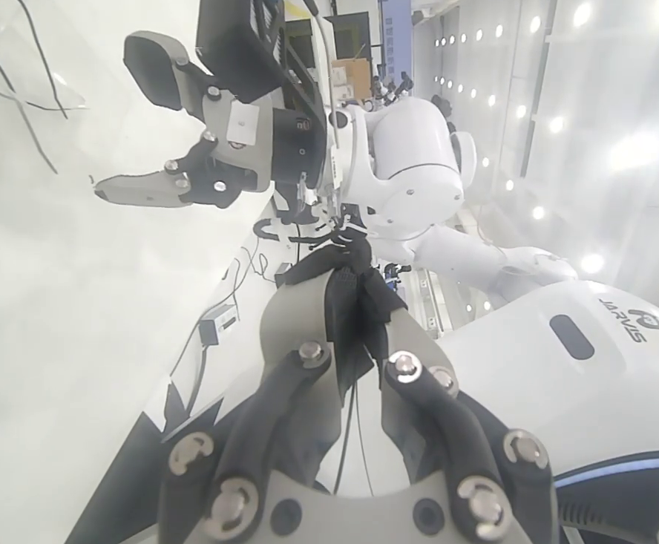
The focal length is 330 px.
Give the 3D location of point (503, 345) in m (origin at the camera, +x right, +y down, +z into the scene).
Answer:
(0.223, 0.094, 0.391)

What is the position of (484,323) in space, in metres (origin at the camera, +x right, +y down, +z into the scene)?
(0.224, 0.074, 0.443)

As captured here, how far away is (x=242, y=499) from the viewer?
6.1 centimetres

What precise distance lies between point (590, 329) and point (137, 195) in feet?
1.47

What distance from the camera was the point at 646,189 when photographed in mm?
3552

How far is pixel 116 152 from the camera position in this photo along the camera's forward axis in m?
0.37

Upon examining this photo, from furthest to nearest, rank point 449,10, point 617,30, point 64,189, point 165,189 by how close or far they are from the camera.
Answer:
1. point 449,10
2. point 617,30
3. point 64,189
4. point 165,189

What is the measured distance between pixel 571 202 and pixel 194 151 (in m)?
5.78

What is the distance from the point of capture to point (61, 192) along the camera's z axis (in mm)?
311

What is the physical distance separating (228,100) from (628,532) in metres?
0.54

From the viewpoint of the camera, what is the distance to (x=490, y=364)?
0.38 metres

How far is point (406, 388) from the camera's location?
0.265 feet

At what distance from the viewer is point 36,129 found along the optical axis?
0.30 metres

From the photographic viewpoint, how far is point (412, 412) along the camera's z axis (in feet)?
0.26

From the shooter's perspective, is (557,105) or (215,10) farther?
(557,105)

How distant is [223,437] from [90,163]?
35.3 centimetres

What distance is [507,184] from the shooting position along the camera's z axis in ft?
18.79

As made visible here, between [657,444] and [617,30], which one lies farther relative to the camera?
[617,30]

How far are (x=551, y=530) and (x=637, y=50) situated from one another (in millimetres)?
5654

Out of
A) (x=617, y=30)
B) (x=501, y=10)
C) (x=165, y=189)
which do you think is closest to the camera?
(x=165, y=189)

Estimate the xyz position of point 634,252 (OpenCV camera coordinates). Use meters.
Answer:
(3.859, -0.238, 3.737)

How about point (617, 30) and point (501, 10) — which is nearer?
point (617, 30)

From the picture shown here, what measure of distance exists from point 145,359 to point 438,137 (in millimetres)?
376
